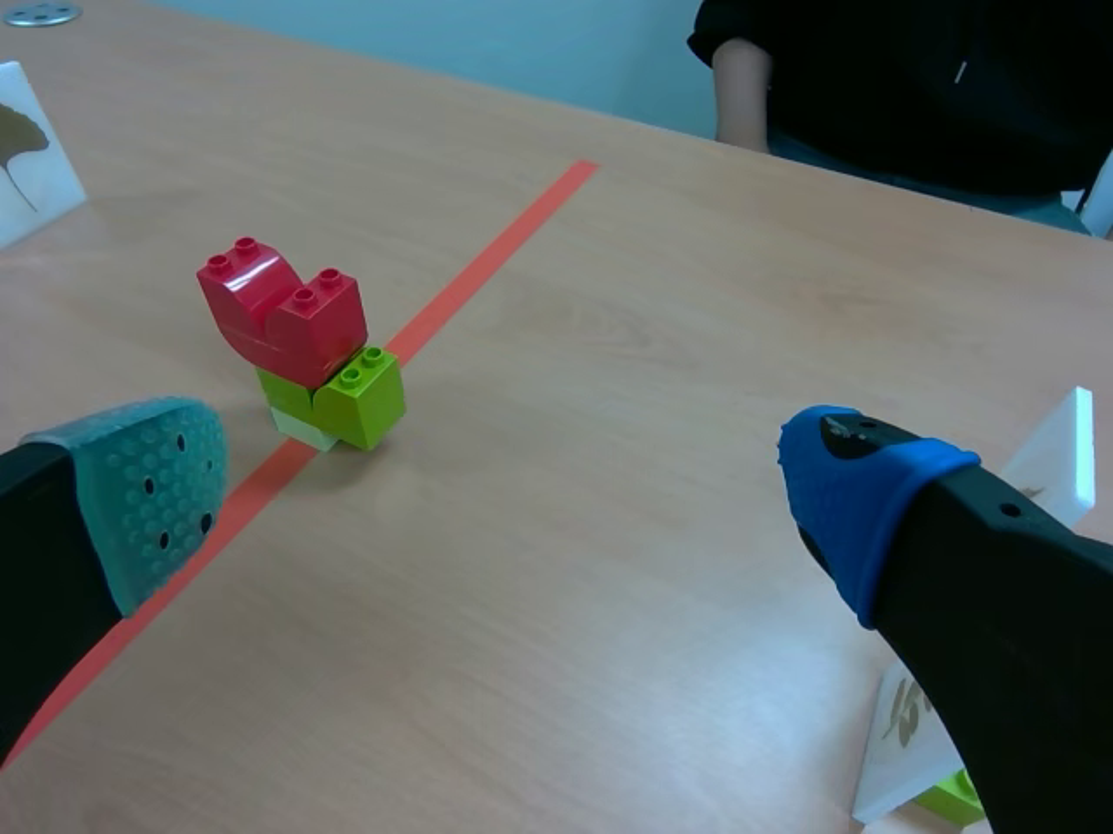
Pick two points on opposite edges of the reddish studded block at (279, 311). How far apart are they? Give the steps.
Real size ≈ 4.6 cm
Opposite edges: (257, 365), (295, 273)
Size in pixels = √((295 - 257)² + (365 - 273)²) = 100 px
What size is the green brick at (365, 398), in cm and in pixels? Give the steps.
Real size ≈ 4.8 cm
Opposite edges: (331, 433), (398, 365)
Size in pixels = √((398 - 331)² + (433 - 365)²) = 95 px
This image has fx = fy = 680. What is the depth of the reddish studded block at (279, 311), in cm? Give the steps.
Depth = focal length · real size / size in pixels = 680 · 4.6 / 100 = 31.3 cm
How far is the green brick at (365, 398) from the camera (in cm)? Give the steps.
Depth = focal length · real size / size in pixels = 680 · 4.8 / 95 = 34.4 cm
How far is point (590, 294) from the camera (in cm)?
44.4
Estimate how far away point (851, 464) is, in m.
0.095
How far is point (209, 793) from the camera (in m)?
0.247
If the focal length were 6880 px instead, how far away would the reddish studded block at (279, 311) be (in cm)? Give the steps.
Depth = focal length · real size / size in pixels = 6880 · 4.6 / 100 = 316.5 cm
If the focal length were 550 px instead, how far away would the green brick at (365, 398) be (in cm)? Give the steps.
Depth = focal length · real size / size in pixels = 550 · 4.8 / 95 = 27.8 cm
